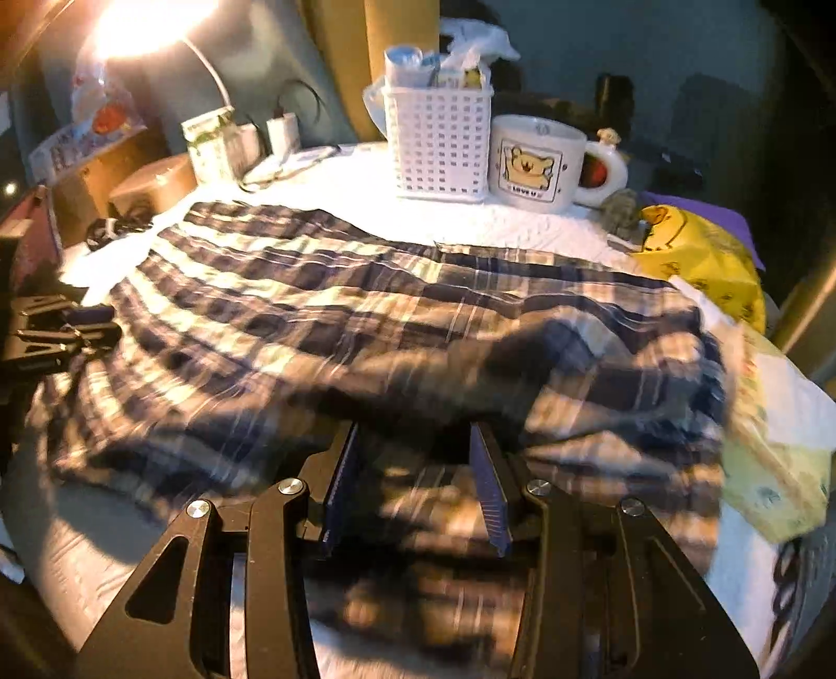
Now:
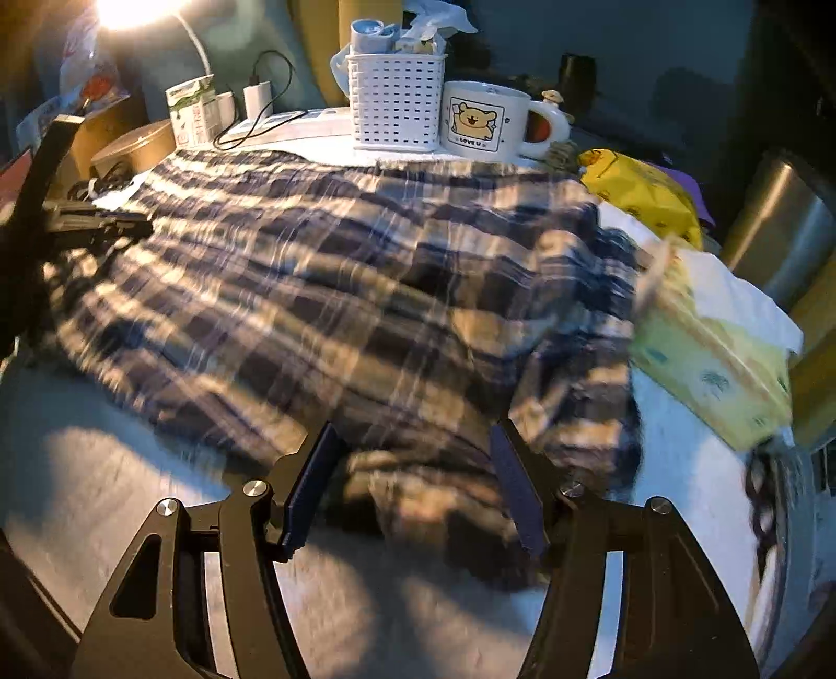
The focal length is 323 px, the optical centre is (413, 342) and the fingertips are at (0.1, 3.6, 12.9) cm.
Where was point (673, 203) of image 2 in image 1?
[740, 273]
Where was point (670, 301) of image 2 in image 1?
[743, 426]
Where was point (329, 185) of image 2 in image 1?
[380, 276]
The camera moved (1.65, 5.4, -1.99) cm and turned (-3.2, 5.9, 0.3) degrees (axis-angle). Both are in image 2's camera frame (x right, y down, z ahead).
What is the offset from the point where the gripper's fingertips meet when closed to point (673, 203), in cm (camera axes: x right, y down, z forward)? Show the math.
Same point in image 1: (740, 273)
Lens distortion: too large to triangulate
Depth by eye ≈ 18.3 cm
Right of the camera ≈ 21.6 cm
Down from the camera ≈ -11.6 cm
From the fingertips = (right, down, depth) - fingertips = (21.6, -11.6, 18.3) - (0.1, 3.6, 12.9) = (21.5, -15.2, 5.4) cm
Is that point where the fingertips would close? no
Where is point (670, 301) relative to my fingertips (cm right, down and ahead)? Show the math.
Same point in image 1: (743, 426)
Lens distortion: too large to triangulate
Depth by eye ≈ 12.2 cm
Right of the camera ≈ 12.8 cm
Down from the camera ≈ -2.1 cm
From the fingertips = (right, down, depth) - fingertips = (12.8, -2.1, 12.2) - (0.1, 3.6, 12.9) = (12.7, -5.7, -0.7) cm
Is that point where the fingertips would close? no
